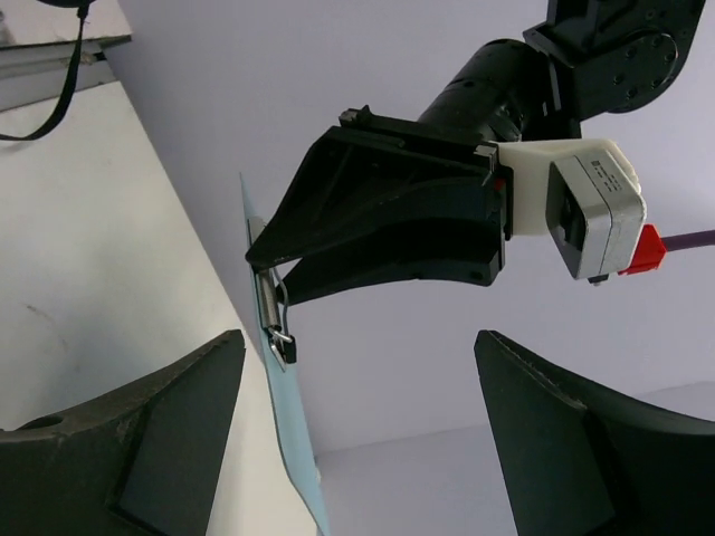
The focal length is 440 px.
the point at (479,493) z-depth:
70.0 cm
the point at (101,117) camera range:
41.5 cm
the point at (454,59) rearward offset from the point at (80,68):
8.9 cm
more distant of the point at (626,245) / the point at (343,172):
the point at (343,172)
depth of the point at (560,235):
20.3 cm
direct distance the point at (560,235)–the point at (479,493):
62.9 cm
